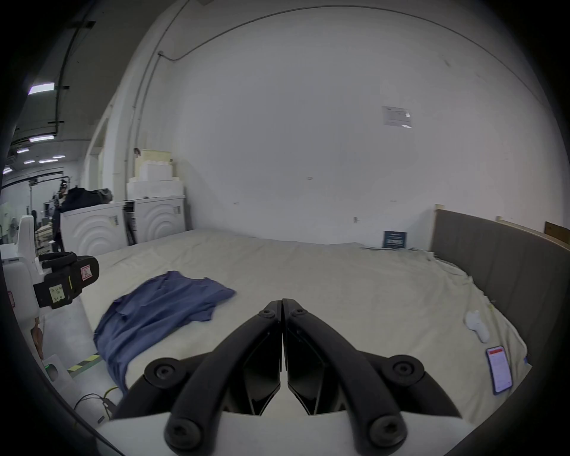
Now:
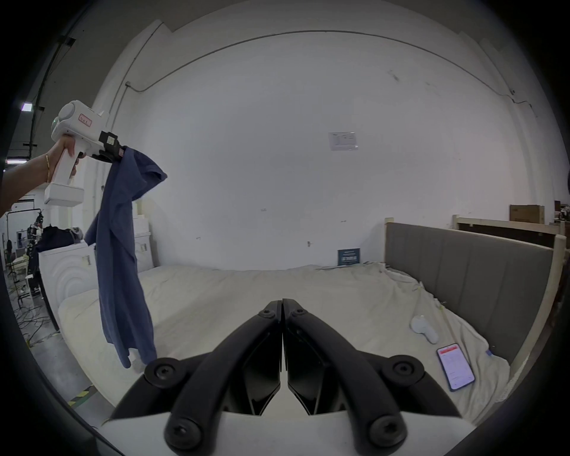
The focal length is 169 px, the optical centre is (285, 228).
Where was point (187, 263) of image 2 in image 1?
[221, 229]
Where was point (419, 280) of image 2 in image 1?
[469, 275]
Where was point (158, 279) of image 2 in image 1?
[190, 242]
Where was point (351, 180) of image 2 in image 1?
[406, 159]
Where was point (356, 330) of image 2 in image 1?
[414, 318]
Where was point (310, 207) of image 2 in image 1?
[361, 181]
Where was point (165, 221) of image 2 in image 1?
[201, 184]
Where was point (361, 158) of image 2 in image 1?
[416, 138]
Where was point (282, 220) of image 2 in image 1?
[330, 191]
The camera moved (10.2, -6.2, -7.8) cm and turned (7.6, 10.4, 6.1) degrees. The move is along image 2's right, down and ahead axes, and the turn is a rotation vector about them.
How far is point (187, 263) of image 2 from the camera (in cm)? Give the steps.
Same point in image 1: (221, 229)
Lens distortion: too large to triangulate
Depth by eye ~ 144.3 cm
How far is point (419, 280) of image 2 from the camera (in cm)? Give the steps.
Same point in image 1: (469, 275)
Lens distortion: too large to triangulate
Depth by eye ~ 61.0 cm
